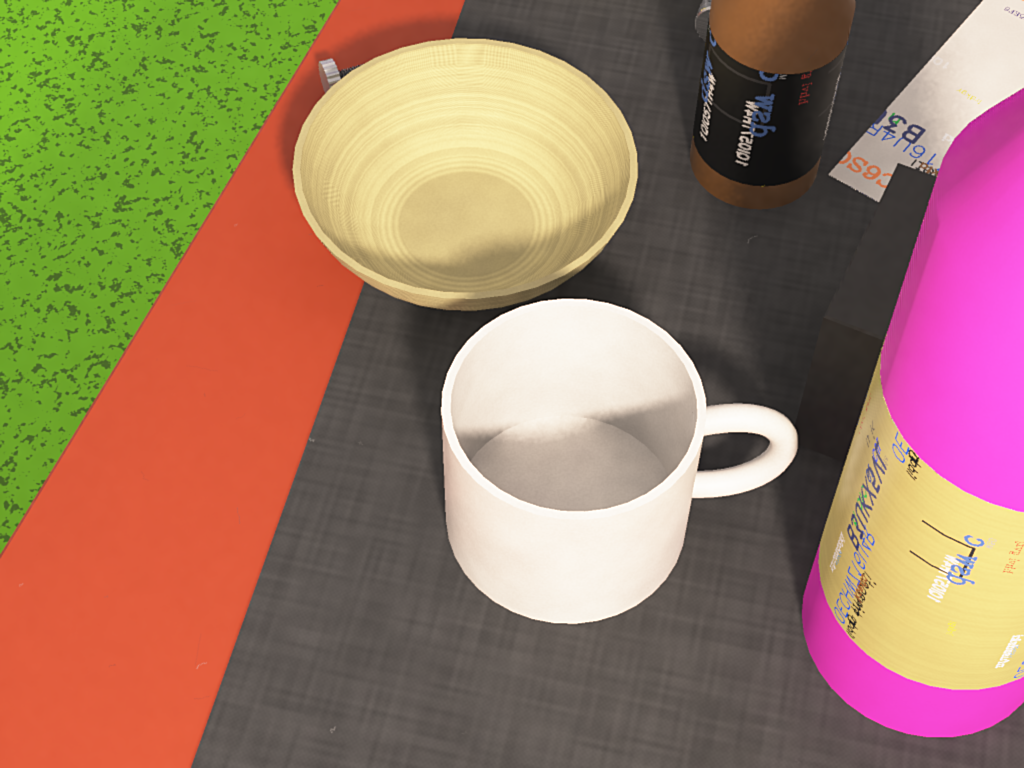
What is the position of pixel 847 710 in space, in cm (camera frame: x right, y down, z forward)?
(11.9, 11.5, 61.8)

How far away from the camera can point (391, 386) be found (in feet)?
2.277

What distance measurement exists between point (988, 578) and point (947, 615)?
2.9 cm

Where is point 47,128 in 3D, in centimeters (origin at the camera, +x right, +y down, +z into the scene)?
(-54.1, -29.8, 203.5)

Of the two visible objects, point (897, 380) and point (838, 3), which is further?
point (838, 3)

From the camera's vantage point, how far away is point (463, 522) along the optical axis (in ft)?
2.021

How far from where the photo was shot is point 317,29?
2.131m

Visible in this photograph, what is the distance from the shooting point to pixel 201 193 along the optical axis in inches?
78.04

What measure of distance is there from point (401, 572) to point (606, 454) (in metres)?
0.092

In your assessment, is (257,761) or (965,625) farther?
(257,761)

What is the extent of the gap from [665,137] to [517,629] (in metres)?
0.249

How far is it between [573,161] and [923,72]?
17.6 cm

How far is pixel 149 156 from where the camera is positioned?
6.603 feet

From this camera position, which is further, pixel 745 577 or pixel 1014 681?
pixel 745 577

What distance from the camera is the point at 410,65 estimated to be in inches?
29.23

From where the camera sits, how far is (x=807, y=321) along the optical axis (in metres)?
0.714

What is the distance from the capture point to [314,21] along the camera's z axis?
2139mm

